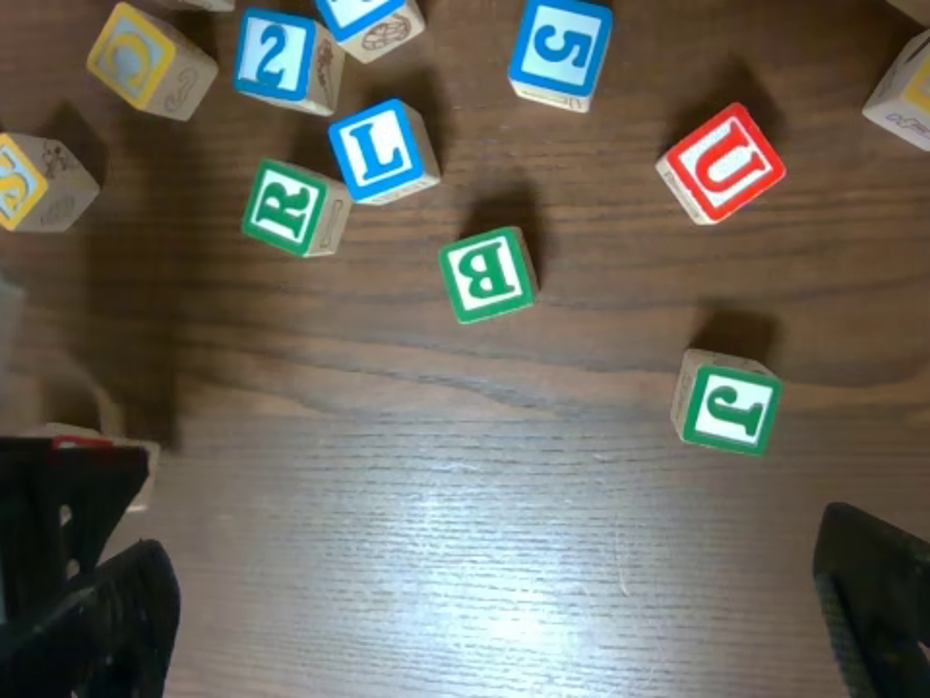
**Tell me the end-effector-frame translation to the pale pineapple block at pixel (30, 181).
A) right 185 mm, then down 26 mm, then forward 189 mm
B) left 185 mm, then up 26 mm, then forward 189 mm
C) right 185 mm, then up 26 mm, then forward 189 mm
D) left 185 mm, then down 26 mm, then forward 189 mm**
B)

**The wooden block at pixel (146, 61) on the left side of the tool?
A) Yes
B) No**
A)

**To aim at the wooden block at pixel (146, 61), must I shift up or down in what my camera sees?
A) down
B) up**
B)

